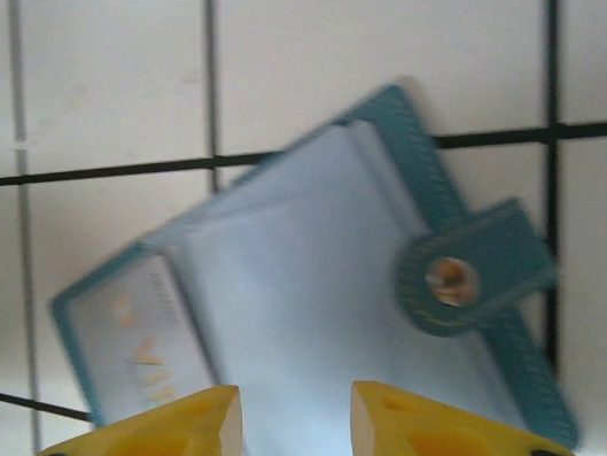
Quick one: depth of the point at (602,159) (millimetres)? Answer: 111
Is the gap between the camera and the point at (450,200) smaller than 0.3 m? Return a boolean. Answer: true
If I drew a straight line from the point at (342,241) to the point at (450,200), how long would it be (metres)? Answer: 0.03
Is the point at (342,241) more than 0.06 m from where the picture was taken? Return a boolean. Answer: true
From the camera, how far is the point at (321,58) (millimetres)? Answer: 137
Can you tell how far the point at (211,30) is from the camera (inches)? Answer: 6
